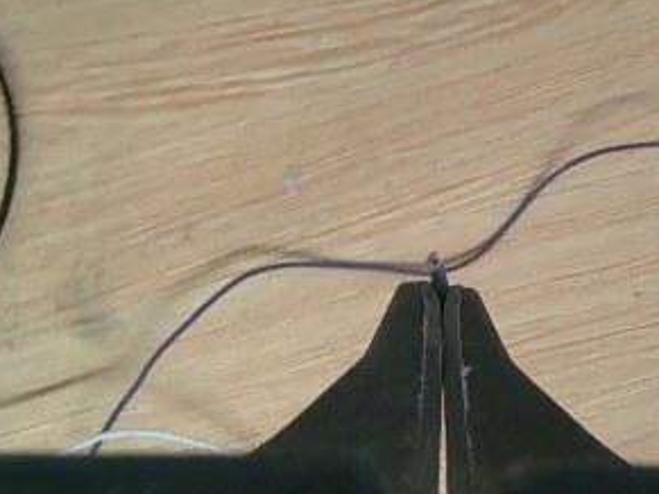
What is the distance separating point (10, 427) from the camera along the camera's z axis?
282mm

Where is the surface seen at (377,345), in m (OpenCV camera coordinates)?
(0.006, 0.012, 0.114)

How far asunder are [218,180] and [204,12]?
0.053 meters

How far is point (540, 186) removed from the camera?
305 mm

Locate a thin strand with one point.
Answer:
(648,143)

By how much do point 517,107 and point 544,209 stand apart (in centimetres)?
3.7

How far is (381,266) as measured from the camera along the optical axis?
0.299m

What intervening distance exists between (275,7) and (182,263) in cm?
8.6

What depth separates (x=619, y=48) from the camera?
0.310 meters

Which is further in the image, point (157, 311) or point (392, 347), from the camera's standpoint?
point (157, 311)

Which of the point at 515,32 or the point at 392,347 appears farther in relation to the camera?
the point at 515,32

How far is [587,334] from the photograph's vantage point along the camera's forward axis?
31.4 centimetres

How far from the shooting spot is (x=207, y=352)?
291mm

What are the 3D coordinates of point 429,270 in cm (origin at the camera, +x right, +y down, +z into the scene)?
(3.4, 0.8, 30.2)

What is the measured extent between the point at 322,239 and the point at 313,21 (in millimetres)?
71

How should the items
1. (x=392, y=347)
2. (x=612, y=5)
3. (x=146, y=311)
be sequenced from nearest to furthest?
(x=392, y=347) → (x=146, y=311) → (x=612, y=5)

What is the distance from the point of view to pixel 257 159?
0.290 m

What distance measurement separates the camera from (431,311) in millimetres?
128
